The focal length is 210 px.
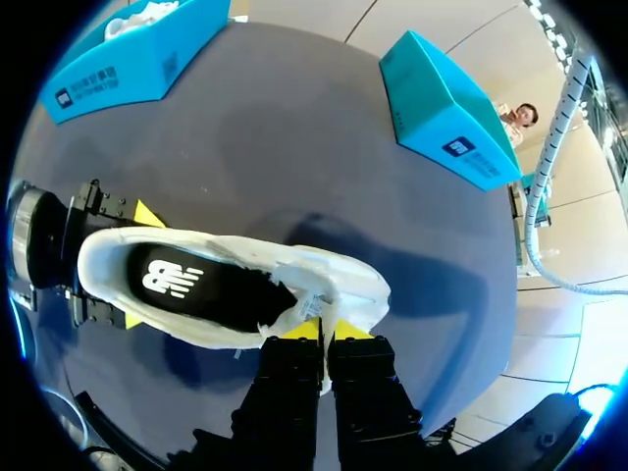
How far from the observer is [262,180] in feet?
0.752

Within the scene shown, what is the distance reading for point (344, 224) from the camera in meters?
0.264

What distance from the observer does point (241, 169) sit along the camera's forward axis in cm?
22.1

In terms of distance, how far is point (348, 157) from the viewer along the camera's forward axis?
282 mm

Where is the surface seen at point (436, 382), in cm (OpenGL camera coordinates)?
(21.7, -28.2, -30.0)

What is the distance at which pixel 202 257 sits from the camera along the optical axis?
15.9cm

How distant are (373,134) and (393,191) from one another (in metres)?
0.106

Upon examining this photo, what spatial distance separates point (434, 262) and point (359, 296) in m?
0.206

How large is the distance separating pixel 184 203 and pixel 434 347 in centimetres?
44.1

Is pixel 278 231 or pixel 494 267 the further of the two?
pixel 494 267

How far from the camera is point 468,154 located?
0.318m

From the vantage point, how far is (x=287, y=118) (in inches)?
9.97

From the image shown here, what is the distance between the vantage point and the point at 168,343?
158 mm

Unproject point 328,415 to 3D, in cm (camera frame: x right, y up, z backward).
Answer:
(0.1, -24.5, -21.3)

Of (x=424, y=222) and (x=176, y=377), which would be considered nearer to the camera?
(x=176, y=377)

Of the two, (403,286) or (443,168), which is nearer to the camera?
(403,286)

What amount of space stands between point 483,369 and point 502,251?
370 mm

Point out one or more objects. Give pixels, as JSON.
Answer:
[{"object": "tongue", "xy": [317, 300]}]
